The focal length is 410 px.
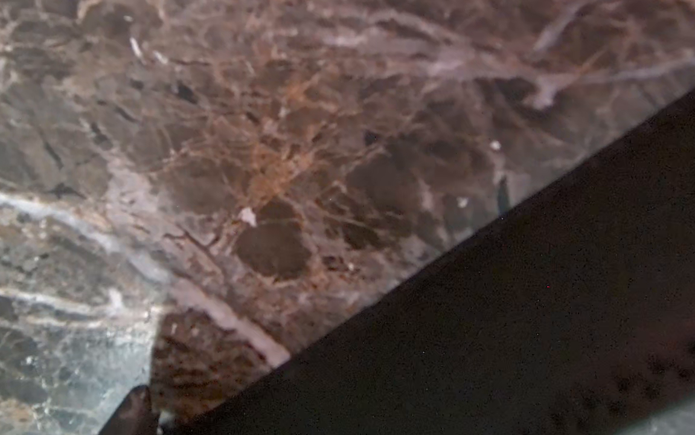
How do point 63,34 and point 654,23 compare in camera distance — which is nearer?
point 63,34

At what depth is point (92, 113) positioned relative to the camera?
0.075 meters

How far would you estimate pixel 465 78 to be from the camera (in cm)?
8.7

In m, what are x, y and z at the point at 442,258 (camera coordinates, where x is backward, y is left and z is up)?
(-0.098, -0.020, -0.008)

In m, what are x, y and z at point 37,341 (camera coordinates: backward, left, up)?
(-0.089, 0.075, -0.029)

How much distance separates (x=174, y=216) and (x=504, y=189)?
0.233 feet

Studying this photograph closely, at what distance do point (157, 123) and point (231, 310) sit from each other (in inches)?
1.71

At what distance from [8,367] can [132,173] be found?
59 mm

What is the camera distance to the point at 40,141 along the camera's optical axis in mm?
75

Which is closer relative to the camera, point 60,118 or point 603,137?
point 60,118

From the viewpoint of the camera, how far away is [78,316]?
88mm

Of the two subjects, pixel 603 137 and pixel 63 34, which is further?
pixel 603 137

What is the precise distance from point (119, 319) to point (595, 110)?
11.1 centimetres

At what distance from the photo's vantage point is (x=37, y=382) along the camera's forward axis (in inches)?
3.62

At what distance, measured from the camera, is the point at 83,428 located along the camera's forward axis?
0.097 m

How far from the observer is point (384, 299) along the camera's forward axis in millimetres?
99

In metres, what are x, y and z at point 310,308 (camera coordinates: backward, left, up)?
(-0.097, 0.009, -0.019)

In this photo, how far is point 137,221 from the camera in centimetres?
8.4

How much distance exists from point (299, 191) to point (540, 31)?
56 mm

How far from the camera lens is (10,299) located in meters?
0.085
